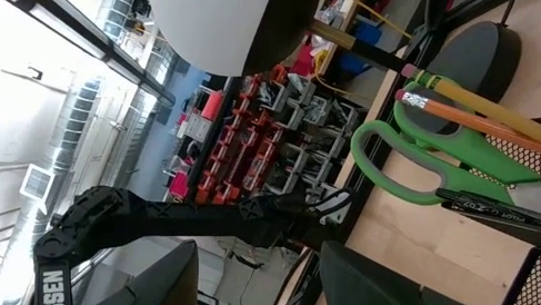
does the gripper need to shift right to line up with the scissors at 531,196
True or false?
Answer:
true
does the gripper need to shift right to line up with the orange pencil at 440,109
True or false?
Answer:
true
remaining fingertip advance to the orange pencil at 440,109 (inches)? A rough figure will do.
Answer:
about 5 in
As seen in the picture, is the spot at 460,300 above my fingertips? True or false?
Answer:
false
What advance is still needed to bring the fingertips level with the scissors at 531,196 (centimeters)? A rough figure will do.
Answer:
about 8 cm
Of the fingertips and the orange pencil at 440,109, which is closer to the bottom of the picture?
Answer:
the fingertips
